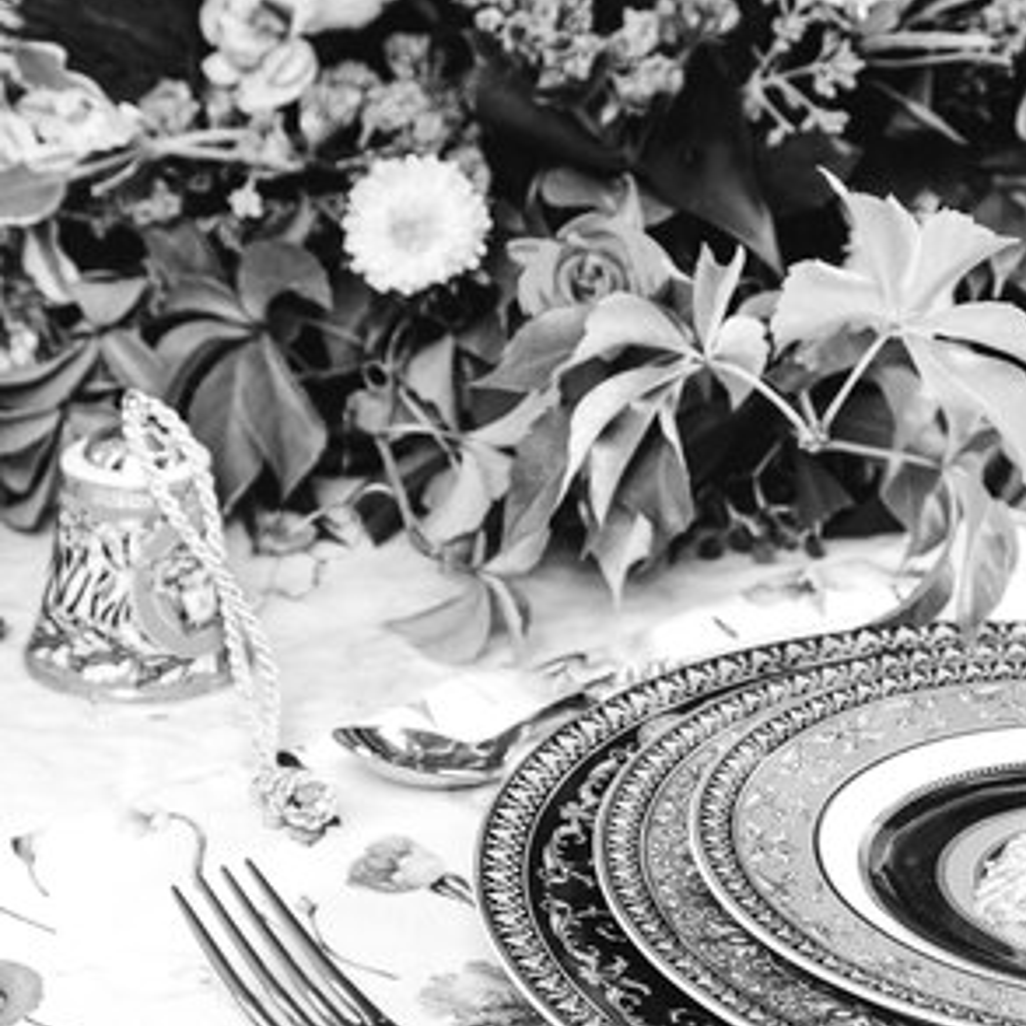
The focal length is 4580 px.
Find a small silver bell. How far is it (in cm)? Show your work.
Position in the image: (124, 586)
Edge pixels: (92, 435), (145, 698)
Size in the image = sqrt((145 - 92)^2 + (698 - 435)^2) = 268 px
Real size: about 6.8 cm
Depth = focal length * real size / size in the image = 4580 * 6.8 / 268 = 116.2 cm
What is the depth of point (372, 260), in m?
1.236
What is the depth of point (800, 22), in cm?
126.2
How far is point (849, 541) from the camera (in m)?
1.282
